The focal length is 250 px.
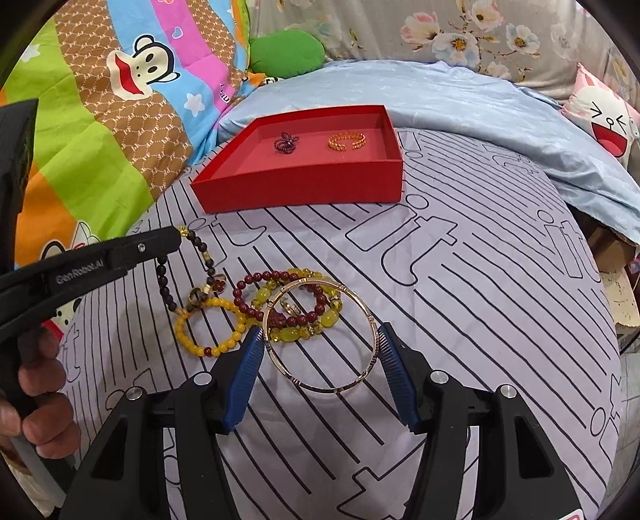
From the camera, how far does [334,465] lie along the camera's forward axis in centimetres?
11.5

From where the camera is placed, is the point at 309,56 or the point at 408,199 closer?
the point at 408,199

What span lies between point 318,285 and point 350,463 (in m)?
0.13

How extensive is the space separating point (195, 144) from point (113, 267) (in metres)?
0.47

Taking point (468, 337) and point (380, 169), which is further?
point (380, 169)

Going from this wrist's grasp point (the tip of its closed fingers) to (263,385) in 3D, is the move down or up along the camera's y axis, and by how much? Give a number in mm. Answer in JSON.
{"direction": "down", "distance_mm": 43}

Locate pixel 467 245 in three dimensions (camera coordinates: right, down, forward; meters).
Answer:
(0.134, -0.022, 0.199)

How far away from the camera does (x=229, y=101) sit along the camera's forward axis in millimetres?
516

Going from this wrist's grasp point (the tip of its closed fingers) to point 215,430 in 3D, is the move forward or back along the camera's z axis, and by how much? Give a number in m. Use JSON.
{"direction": "back", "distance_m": 0.068}

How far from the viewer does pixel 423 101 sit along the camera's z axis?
1.324 feet

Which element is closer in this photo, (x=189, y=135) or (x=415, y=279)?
(x=415, y=279)

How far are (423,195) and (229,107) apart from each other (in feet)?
1.88

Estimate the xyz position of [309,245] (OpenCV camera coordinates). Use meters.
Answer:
(-0.010, -0.022, 0.227)

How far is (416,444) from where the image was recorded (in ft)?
0.38

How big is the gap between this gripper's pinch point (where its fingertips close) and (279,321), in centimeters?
5.6

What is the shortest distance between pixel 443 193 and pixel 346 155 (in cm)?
15.2

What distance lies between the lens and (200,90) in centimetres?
41.3

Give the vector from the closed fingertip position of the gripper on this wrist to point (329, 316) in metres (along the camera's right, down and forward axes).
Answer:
(0.005, -0.002, 0.048)

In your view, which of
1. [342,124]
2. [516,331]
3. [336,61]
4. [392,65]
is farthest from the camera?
[336,61]

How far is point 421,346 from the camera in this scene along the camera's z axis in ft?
0.51

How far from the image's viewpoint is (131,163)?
32.5cm

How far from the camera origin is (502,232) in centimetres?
20.1

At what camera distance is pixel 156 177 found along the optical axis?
14.20 inches

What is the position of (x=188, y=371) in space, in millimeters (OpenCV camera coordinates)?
(-107, 82, 166)

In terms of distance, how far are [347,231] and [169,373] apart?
20.5 cm

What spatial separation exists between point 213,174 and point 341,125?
0.799 feet

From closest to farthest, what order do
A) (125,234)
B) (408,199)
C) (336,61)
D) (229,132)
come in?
(408,199) → (125,234) → (229,132) → (336,61)
